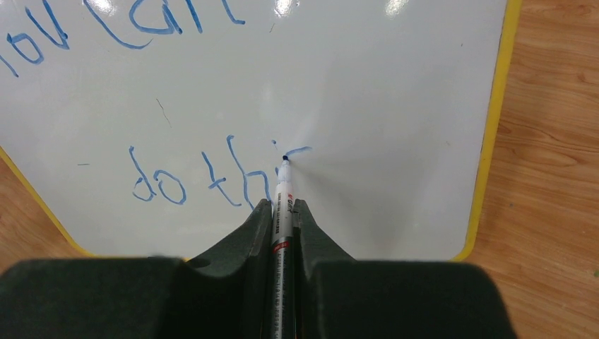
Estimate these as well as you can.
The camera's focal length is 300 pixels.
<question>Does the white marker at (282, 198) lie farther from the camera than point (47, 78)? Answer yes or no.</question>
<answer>No.</answer>
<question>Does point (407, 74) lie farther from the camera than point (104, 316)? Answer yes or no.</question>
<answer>Yes.</answer>
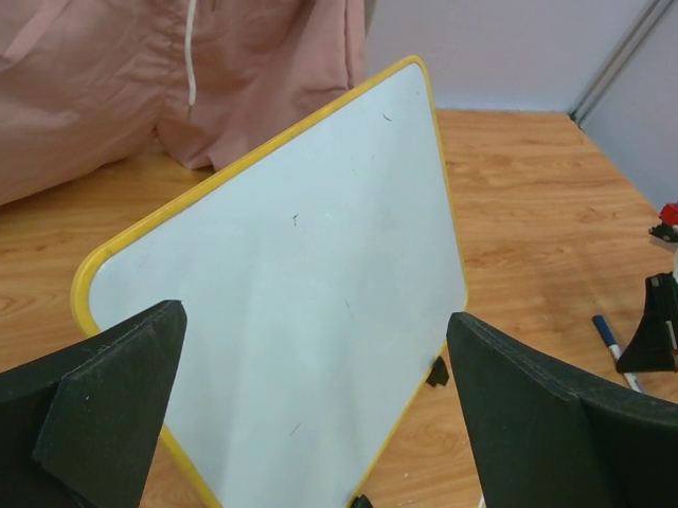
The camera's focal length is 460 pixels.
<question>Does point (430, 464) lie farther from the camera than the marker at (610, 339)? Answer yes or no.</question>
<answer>No.</answer>
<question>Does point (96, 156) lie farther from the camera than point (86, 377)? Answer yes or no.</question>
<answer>Yes.</answer>
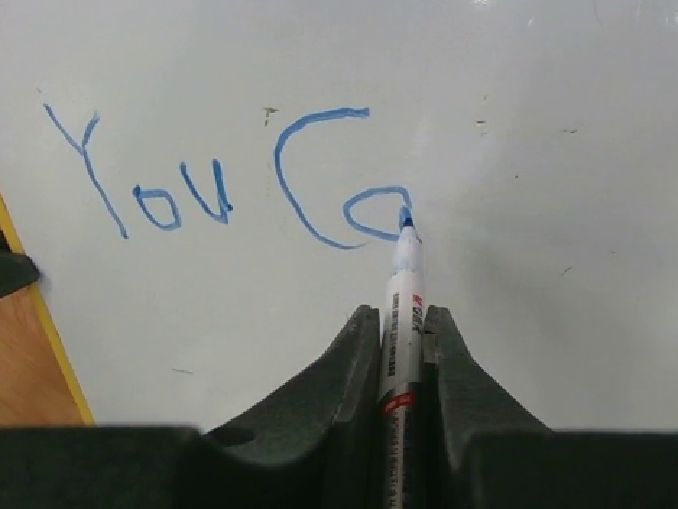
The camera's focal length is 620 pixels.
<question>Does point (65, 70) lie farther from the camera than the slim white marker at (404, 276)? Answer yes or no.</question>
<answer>Yes.</answer>
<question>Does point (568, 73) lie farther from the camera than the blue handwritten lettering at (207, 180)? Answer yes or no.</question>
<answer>No.</answer>
